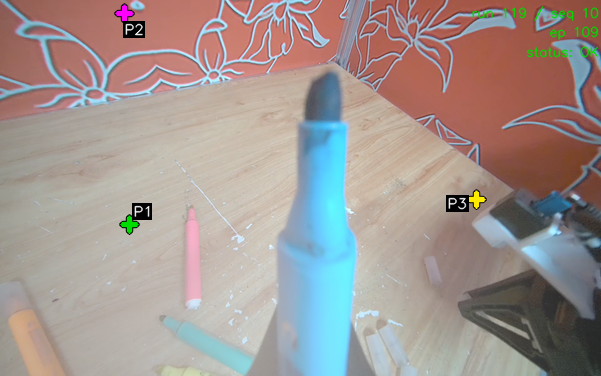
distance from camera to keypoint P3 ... 43 cm
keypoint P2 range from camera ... 37 cm
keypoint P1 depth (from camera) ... 27 cm
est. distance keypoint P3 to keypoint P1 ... 60 cm
